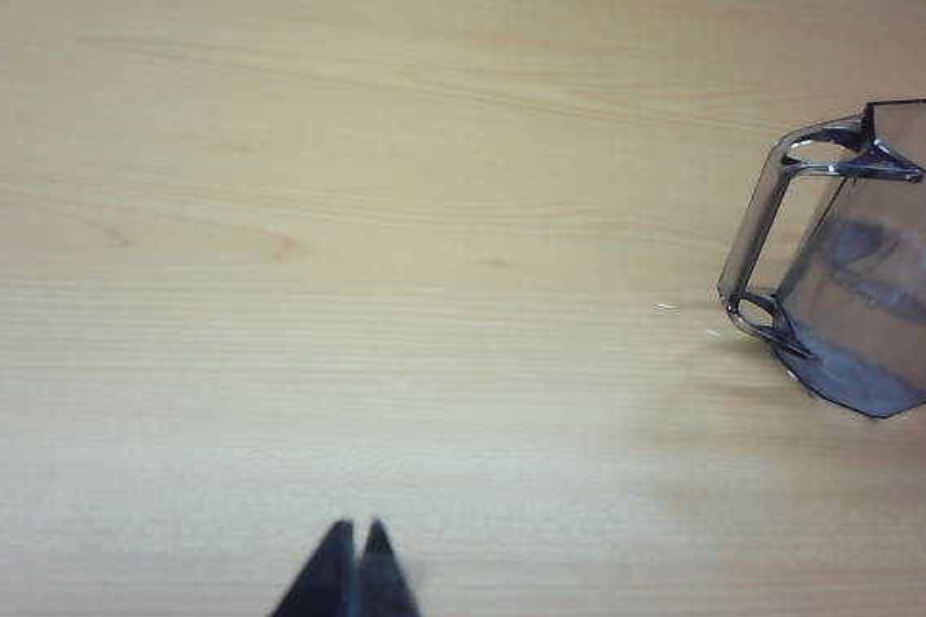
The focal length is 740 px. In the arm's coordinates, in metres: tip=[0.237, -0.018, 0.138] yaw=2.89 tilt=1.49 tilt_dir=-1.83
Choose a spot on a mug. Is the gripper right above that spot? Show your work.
Mug: pixel (851, 320)
Where the gripper would land: below the image
Gap right in the image ~ 0.169 m
Gap up in the image ~ 0.159 m
Image right, in the arm's axes = (cos(yaw), sin(yaw)) = (cos(2.89), sin(2.89)) = (-0.969, 0.249)
Image up, in the arm's axes = (-sin(yaw), cos(yaw)) = (-0.249, -0.969)
Move = gap right * image right + gap up * image up = 0.169 * (-0.969, 0.249) + 0.159 * (-0.249, -0.969) = (-0.203, -0.112) m
New position = tip + move = (0.237, -0.018) + (-0.203, -0.112) = (0.034, -0.130) m
Length of the move = sqrt((-0.203)**2 + (-0.112)**2) = 0.232 m
Lined up (within 0.02 m)? 0.232 >= 0.02, so no
